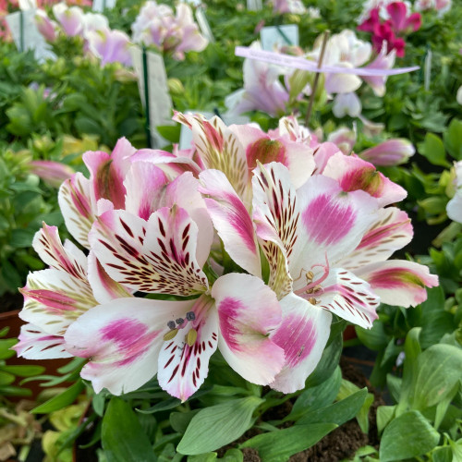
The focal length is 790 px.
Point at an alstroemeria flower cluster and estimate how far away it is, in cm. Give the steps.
Location: (188, 258)
Endpoints: (26, 298), (407, 221)
Size in pixels = √((407 − 26)² + (298 − 221)²) = 389 px
Actual size ≈ 13.9 cm
Distance from the camera = focal length × actual size ÷ size in pixels = 790 × 13.9 ÷ 389 = 28.2 cm
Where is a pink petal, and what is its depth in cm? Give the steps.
Location: (122, 341)
Endpoints: (81, 370), (189, 301)
Size in pixels = √((189 − 81)² + (370 − 301)²) = 128 px
Actual size ≈ 4.5 cm
Distance from the camera = focal length × actual size ÷ size in pixels = 790 × 4.5 ÷ 128 = 27.8 cm
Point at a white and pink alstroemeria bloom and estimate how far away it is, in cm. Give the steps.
Location: (171, 322)
Endpoints: (91, 248), (280, 368)
Size in pixels = √((280 − 91)² + (368 − 248)²) = 224 px
Actual size ≈ 7.7 cm
Distance from the camera = focal length × actual size ÷ size in pixels = 790 × 7.7 ÷ 224 = 27.2 cm
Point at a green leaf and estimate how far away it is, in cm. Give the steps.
Location: (218, 425)
Endpoints: (176, 450), (261, 399)
Size in pixels = √((261 − 176)² + (450 − 399)²) = 99 px
Actual size ≈ 3.8 cm
Distance from the camera = focal length × actual size ÷ size in pixels = 790 × 3.8 ÷ 99 = 30.3 cm
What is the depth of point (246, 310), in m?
0.27
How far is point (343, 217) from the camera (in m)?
0.30
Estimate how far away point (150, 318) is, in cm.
28.6
